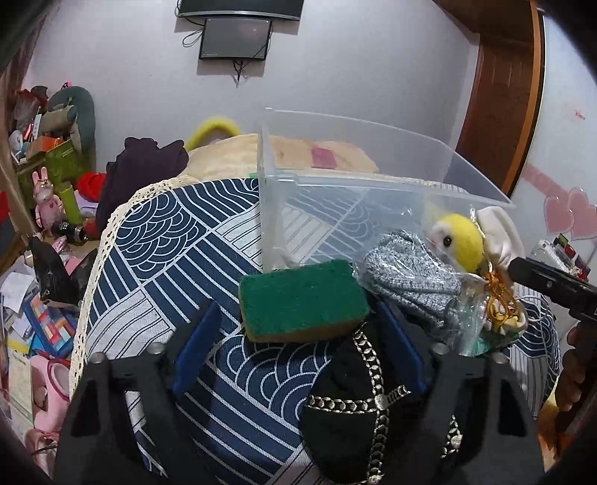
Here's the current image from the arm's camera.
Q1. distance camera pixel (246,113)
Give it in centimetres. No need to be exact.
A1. About 127 cm.

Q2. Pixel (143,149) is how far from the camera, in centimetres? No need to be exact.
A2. The depth is 56 cm.

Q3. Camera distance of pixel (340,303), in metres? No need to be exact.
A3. Maybe 0.11 m.

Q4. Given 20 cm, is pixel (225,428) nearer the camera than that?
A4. Yes.

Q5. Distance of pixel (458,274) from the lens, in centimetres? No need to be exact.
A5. About 12 cm.

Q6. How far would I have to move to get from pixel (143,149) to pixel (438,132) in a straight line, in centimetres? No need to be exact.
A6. Around 228 cm.

